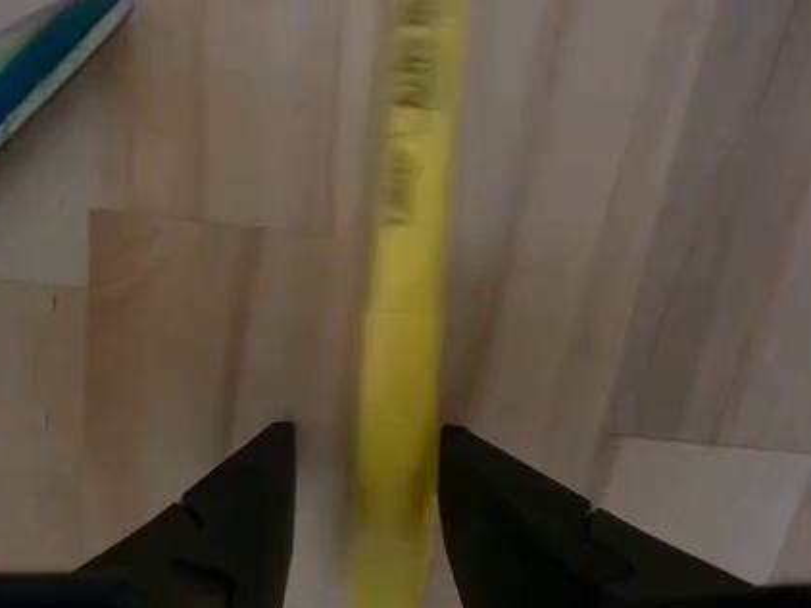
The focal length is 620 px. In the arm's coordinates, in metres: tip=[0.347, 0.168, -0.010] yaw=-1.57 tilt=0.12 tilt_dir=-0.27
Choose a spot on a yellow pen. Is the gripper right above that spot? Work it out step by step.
Yellow pen: pixel (398, 329)
Going straight down, the gripper lands at: (378, 460)
Error right in the image ≈ 0.002 m
Error up in the image ≈ 0.025 m
Image right, in the arm's axes = (cos(yaw), sin(yaw)) = (cos(-1.57), sin(-1.57)) = (0.001, -1.000)
Image up, in the arm's axes = (-sin(yaw), cos(yaw)) = (1.000, 0.001)
Move = error right * image right + error up * image up = 0.002 * (0.001, -1.000) + 0.025 * (1.000, 0.001) = (0.025, -0.002) m
Target = tip + move = (0.347, 0.168) + (0.025, -0.002) = (0.372, 0.166) m
Length of the move = sqrt(0.025^2 + (-0.002)^2) = 0.025 m
Lined up (within 0.02 m)? 0.025 >= 0.02, so no
